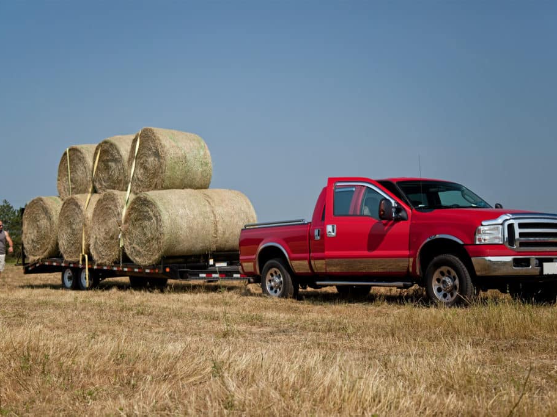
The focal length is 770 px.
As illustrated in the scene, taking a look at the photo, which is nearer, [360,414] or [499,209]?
[360,414]

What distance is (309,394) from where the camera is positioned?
187 inches

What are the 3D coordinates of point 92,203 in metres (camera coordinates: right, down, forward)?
(-4.27, -0.11, 17.63)

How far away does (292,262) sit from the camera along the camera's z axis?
13331 millimetres

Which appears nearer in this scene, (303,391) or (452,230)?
(303,391)

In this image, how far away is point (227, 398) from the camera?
474cm

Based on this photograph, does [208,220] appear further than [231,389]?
Yes

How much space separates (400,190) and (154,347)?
20.5 feet

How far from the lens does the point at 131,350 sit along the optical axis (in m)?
6.35

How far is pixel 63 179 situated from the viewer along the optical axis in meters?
18.9

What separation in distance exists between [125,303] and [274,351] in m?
7.07

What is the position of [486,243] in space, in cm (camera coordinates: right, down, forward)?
(281, 47, 1040)

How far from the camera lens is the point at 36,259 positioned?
756 inches

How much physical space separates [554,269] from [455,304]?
141cm

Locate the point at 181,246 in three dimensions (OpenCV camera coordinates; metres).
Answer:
(-1.93, 0.75, 15.29)

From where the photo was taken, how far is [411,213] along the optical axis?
11.4 m

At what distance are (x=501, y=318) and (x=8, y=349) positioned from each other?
5059 millimetres

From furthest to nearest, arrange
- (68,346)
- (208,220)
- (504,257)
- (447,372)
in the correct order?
(208,220) > (504,257) > (68,346) > (447,372)

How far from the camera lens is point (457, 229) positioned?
1068 centimetres

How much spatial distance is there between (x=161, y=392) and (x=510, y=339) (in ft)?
13.4

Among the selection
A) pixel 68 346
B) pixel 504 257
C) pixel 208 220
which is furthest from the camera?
pixel 208 220

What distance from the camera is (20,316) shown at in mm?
10798

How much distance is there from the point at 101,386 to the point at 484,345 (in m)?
3.71
